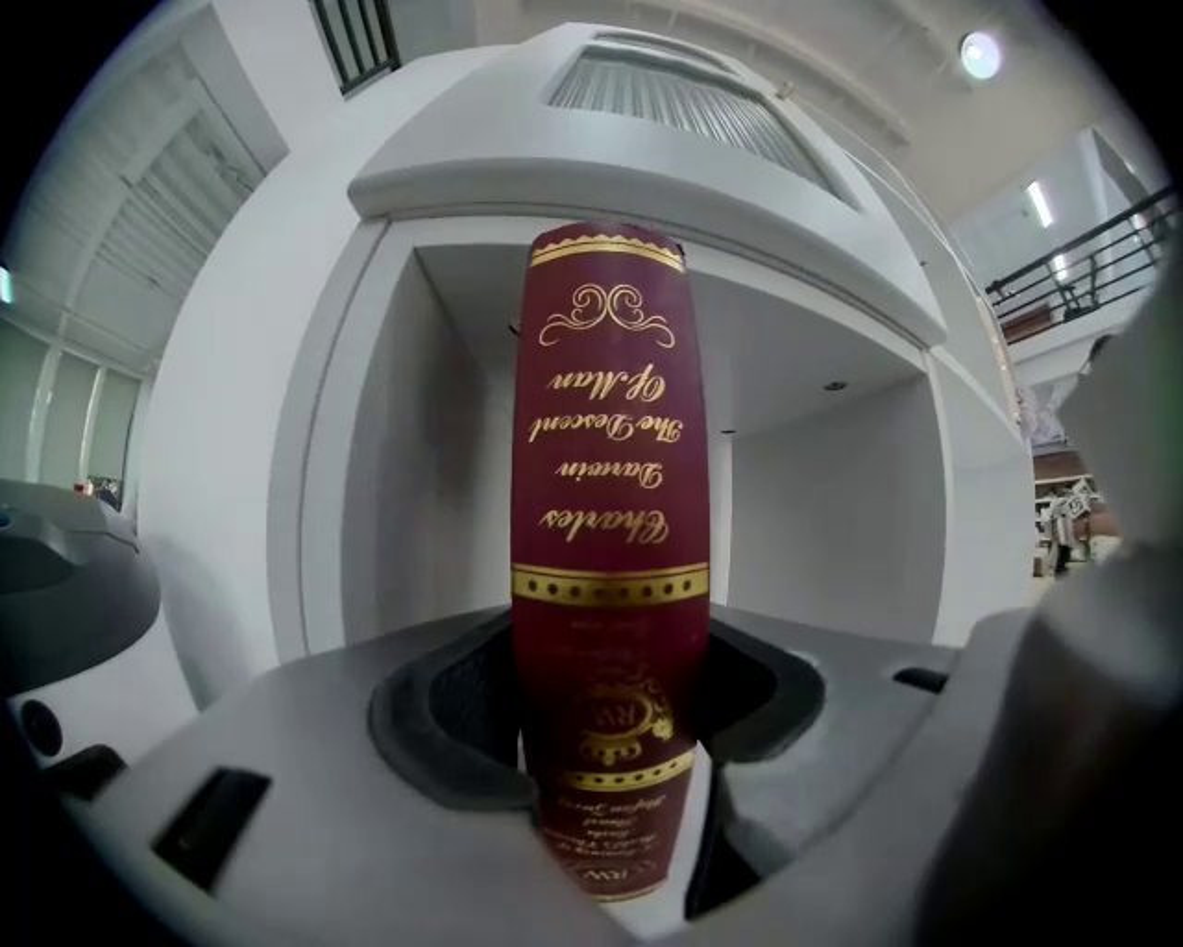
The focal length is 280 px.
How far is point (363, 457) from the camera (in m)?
0.065
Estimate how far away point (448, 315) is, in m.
0.102
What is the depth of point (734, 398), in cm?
18.0
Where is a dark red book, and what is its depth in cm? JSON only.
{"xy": [610, 418], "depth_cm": 6.4}
